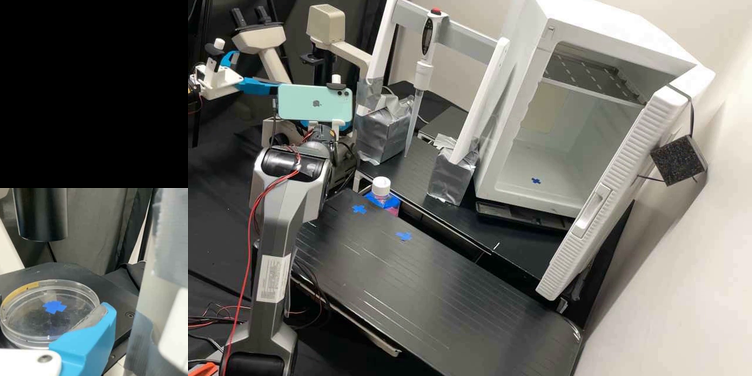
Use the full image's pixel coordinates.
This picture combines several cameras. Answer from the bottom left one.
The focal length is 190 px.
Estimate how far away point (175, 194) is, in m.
0.058
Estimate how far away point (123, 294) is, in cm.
25.5
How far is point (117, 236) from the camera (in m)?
1.078
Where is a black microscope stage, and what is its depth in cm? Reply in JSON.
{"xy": [116, 293], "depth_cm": 25.4}
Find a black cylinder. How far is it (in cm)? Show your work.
Position in the image: (41, 213)
Edges: (16, 213), (67, 212)
Size in pixels = √((67 - 16)² + (213 - 212)²) = 51 px
True size ≈ 4.3 cm
Depth = focal length · true size / size in pixels = 190 · 4.3 / 51 = 16.0 cm
